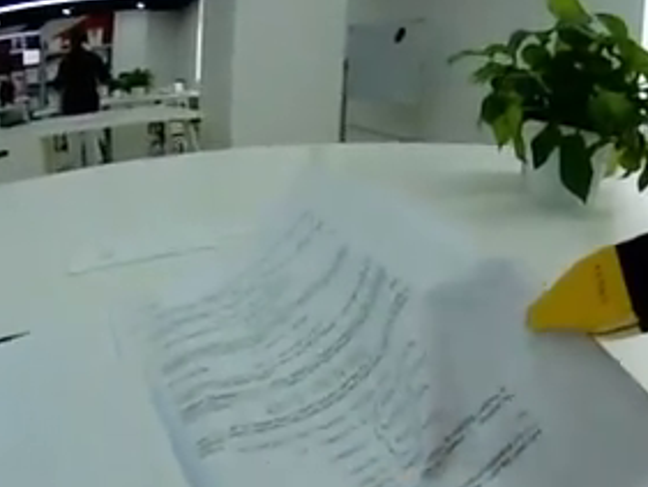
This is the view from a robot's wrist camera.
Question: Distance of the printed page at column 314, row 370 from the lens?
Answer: Close to 9.6 inches.

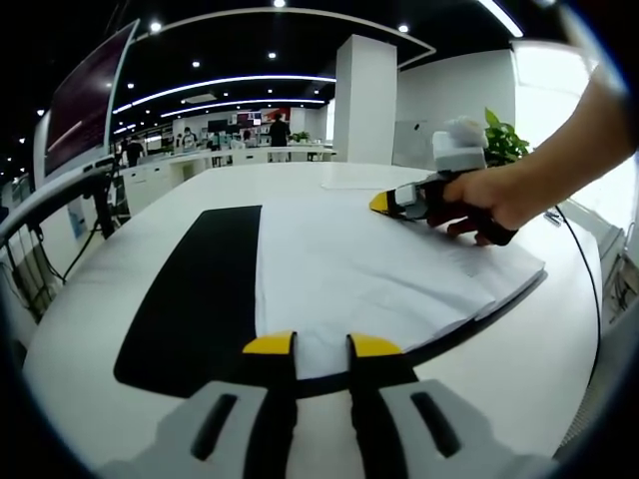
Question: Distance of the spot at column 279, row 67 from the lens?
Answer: Close to 141.6 inches.

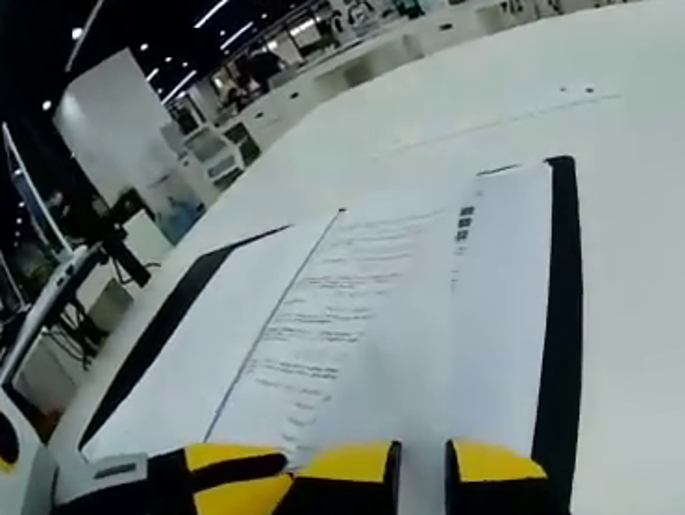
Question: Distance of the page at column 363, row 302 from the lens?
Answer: Close to 8.8 inches.

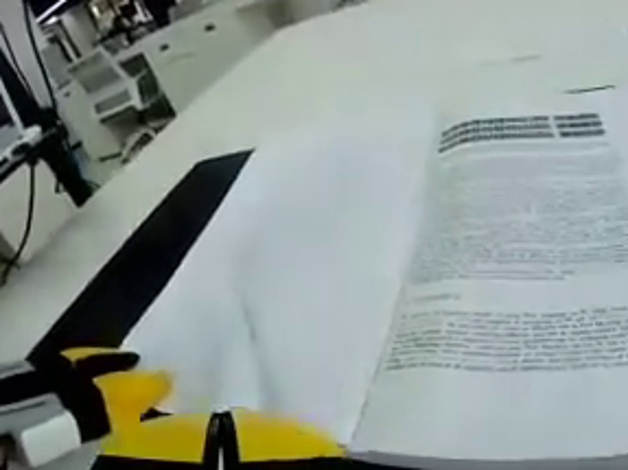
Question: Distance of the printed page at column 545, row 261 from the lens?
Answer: Close to 8.3 inches.

